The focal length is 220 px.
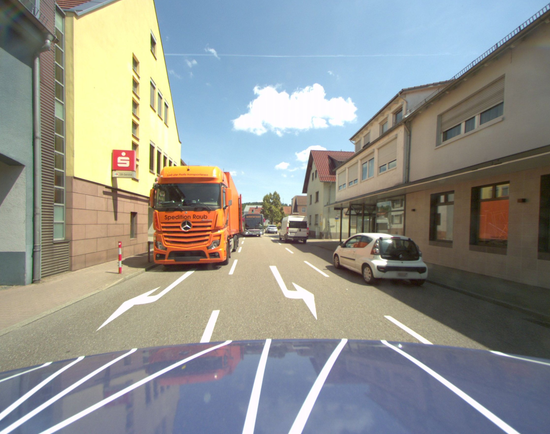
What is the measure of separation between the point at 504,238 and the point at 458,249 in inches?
50.5

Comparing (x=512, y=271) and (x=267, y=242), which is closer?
(x=512, y=271)

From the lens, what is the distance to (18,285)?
5175 mm

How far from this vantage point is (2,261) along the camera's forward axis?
5147 mm

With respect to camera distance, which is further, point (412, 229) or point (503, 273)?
point (412, 229)

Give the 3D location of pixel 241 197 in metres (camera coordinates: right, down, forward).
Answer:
(-2.43, -1.37, 16.24)

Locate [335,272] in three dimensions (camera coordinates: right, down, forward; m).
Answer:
(2.29, 2.11, 8.46)

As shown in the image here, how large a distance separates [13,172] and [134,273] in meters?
3.98

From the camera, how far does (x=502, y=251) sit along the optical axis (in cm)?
690

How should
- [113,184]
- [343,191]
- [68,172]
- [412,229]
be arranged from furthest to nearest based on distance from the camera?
[343,191]
[412,229]
[113,184]
[68,172]

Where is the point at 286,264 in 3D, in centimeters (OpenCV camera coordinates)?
(49, 206, 949)

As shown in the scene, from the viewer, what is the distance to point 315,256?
41.9 ft

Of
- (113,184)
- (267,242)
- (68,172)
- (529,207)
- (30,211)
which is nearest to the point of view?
(30,211)

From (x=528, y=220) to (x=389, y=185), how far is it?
21.5 ft

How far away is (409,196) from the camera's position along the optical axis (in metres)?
11.1

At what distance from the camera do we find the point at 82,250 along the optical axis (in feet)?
23.6

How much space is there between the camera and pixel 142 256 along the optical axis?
36.3 ft

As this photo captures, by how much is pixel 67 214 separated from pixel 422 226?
13.3 m

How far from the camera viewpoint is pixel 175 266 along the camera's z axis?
7464mm

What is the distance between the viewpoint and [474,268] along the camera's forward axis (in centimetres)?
763

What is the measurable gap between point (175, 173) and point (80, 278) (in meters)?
4.34

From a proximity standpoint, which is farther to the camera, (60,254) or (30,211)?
(60,254)

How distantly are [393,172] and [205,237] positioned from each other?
33.6ft
